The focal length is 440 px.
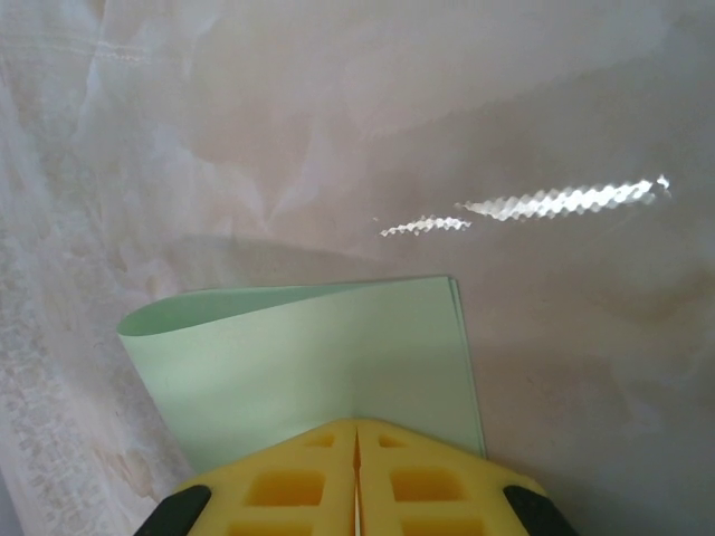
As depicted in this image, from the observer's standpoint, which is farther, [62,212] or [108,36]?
[62,212]

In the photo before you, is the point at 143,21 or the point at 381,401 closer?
the point at 381,401

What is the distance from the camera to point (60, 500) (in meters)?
0.336

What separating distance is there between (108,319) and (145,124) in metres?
0.088

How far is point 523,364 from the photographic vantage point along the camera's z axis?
6.9 cm

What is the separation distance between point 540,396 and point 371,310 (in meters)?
0.032

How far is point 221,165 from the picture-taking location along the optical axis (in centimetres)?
10.3

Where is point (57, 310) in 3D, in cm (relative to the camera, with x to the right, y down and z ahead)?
(-14.6, 1.9, 21.1)

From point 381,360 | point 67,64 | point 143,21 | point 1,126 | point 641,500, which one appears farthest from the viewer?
point 1,126

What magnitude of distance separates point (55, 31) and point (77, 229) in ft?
0.223

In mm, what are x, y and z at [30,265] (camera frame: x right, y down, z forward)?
(-166, -4, 221)

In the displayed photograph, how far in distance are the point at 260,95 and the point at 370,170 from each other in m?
0.031

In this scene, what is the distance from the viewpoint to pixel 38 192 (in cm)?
18.5

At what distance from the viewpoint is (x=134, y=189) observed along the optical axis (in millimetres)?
131

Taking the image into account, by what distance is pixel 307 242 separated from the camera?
0.092 meters

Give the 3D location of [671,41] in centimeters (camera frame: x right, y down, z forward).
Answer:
(3.5, -2.6, 4.8)

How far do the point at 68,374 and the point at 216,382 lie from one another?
0.539 feet

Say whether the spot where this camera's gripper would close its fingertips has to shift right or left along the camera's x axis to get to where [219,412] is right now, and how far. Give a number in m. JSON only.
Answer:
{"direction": "left", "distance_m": 0.037}

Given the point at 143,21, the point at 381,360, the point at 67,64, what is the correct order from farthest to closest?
the point at 67,64, the point at 143,21, the point at 381,360

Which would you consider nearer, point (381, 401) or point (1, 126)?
point (381, 401)

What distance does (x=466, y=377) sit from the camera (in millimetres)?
75

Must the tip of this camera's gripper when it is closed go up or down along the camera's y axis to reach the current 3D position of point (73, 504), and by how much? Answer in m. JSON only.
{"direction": "down", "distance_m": 0.131}

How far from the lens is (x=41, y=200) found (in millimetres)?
185

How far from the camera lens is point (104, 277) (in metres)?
0.163

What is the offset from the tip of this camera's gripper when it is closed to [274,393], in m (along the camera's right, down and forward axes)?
(-0.020, -0.007, 0.010)

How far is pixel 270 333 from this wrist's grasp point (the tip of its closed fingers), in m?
0.030
